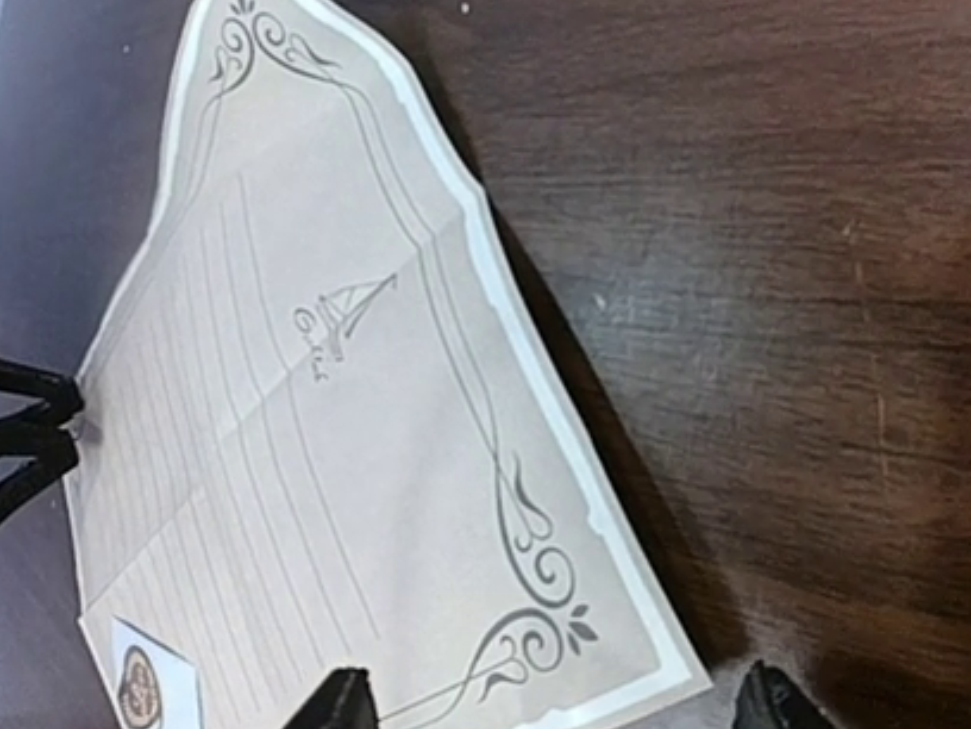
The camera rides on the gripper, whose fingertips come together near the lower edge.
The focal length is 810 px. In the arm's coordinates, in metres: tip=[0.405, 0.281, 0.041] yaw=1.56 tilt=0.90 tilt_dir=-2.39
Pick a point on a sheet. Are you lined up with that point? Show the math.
Sheet: pixel (343, 468)
Spot straight below the gripper: (652, 675)
Offset right in the image ≈ -0.074 m
Offset up in the image ≈ 0.030 m
Image right, in the arm's axes = (cos(yaw), sin(yaw)) = (cos(1.56), sin(1.56)) = (0.011, 1.000)
Image up, in the arm's axes = (-sin(yaw), cos(yaw)) = (-1.000, 0.011)
Move = offset right × image right + offset up × image up = -0.074 × (0.011, 1.000) + 0.030 × (-1.000, 0.011) = (-0.031, -0.074) m
Goal = tip + move = (0.405, 0.281) + (-0.031, -0.074) = (0.374, 0.207) m
Distance to move = √((-0.031)² + (-0.074)²) = 0.080 m
Lined up (within 0.02 m)? 0.080 ≥ 0.02, so no
